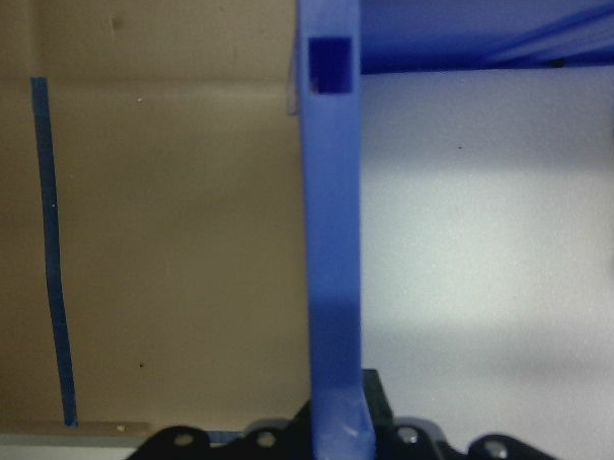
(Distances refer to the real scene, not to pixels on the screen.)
As the crow flies, the spot at pixel <273, 76> to the spot at pixel <526, 459> is 24.9 cm.
The spot at pixel <129, 70> lies at roughly 29.1 cm from the camera.
The camera depth at the spot at pixel <273, 76> is 29.1 cm.
Between the spot at pixel <526, 459> and the spot at pixel <18, 222>, the one that comes first in depth is the spot at pixel <526, 459>.
Comparing the spot at pixel <148, 206> and the spot at pixel <588, 327>, the smaller distance from the camera belongs to the spot at pixel <588, 327>.
Measured from the camera, the spot at pixel <211, 173> is 30.4 cm away.
Measured in 3D, the distance from the spot at pixel <588, 327> to the spot at pixel <129, 70> is 30.5 cm.
